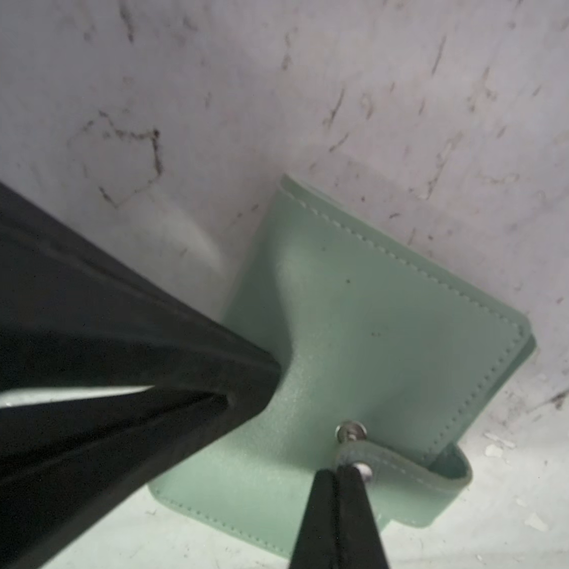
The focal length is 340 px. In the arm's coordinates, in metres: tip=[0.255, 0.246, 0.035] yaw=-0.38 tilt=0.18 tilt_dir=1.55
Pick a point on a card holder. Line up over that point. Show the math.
Card holder: at (379, 323)
Going straight down, the gripper lands at: (340, 435)
Error right in the image ≈ 0.011 m
Error up in the image ≈ 0.045 m
Image right, in the arm's axes = (cos(yaw), sin(yaw)) = (cos(-0.38), sin(-0.38)) = (0.929, -0.371)
Image up, in the arm's axes = (-sin(yaw), cos(yaw)) = (0.371, 0.929)
Move = error right × image right + error up × image up = 0.011 × (0.929, -0.371) + 0.045 × (0.371, 0.929) = (0.027, 0.038) m
Target = tip + move = (0.255, 0.246) + (0.027, 0.038) = (0.282, 0.284) m
Distance to move = √(0.027² + 0.038²) = 0.047 m
Lined up already (within 0.02 m)? 0.047 ≥ 0.02, so no
